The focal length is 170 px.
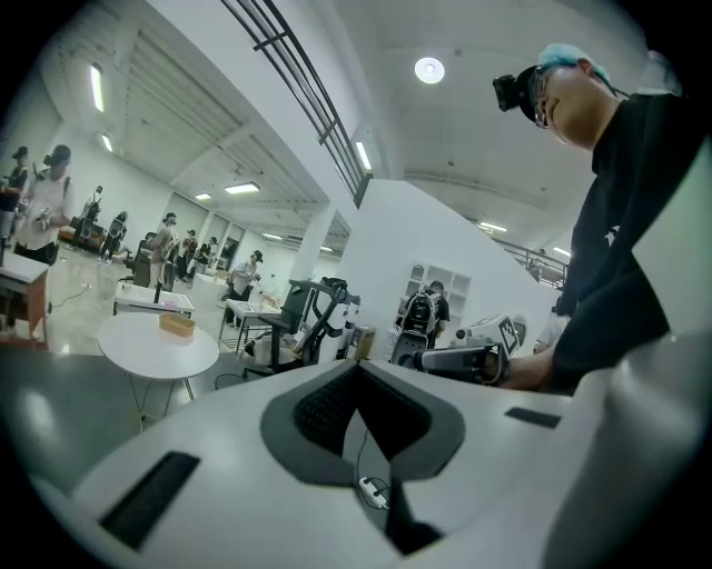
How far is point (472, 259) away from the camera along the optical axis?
2424 mm

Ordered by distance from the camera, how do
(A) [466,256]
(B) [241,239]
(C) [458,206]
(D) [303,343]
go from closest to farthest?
1. (D) [303,343]
2. (A) [466,256]
3. (B) [241,239]
4. (C) [458,206]

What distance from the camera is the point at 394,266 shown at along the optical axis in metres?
2.792

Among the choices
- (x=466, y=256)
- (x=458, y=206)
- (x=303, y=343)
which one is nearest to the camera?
(x=303, y=343)

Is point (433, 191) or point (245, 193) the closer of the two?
point (245, 193)

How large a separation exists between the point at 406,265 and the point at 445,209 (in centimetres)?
132.8

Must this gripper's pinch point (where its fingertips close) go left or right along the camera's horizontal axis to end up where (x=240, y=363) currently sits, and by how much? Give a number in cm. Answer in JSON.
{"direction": "left", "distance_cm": 115.4}

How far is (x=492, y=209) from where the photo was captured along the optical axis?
4959 mm

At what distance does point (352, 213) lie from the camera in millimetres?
3141

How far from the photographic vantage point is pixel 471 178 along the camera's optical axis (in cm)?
424.5

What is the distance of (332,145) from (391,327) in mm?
3107

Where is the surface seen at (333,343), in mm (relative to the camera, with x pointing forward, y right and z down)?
(1825, -240, 688)

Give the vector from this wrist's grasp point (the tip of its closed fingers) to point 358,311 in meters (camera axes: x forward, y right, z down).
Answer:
(2.723, 0.066, 0.434)

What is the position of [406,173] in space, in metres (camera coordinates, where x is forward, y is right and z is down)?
(5.160, 1.835, -3.862)

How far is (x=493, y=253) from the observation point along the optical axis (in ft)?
7.732

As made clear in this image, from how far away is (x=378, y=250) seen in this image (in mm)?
2954

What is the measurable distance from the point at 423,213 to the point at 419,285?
137.2 cm

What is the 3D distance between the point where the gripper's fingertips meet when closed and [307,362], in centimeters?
129.0

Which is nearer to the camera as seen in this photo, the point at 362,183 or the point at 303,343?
the point at 303,343

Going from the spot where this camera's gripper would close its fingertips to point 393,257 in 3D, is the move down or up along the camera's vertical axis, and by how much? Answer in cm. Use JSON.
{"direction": "up", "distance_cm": 50.4}

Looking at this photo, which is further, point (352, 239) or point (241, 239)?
point (241, 239)

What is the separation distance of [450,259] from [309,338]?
2.450m

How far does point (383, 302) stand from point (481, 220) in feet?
20.585

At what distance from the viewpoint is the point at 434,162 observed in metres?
4.302

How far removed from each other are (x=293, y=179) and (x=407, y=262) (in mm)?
2445

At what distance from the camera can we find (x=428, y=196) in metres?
2.866

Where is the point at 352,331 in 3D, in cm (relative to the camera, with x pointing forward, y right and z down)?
(250.4, -3.6, 74.2)
